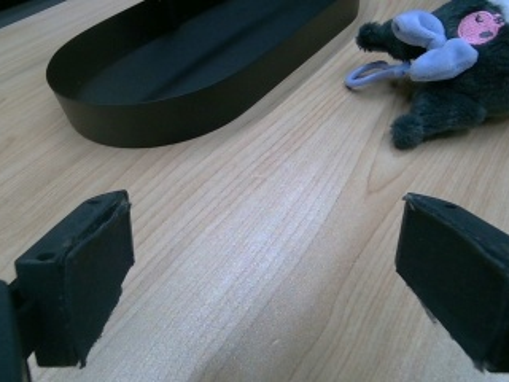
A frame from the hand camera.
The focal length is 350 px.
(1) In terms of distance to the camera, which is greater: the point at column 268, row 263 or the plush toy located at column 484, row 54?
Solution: The plush toy located at column 484, row 54
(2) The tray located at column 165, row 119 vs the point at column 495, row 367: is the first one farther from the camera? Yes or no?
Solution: Yes
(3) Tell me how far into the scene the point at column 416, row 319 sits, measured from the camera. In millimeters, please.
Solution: 126 millimeters
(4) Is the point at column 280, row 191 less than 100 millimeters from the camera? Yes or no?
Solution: No
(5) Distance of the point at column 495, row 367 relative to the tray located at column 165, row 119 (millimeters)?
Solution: 175 millimeters
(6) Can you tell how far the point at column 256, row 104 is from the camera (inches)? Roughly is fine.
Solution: 9 inches
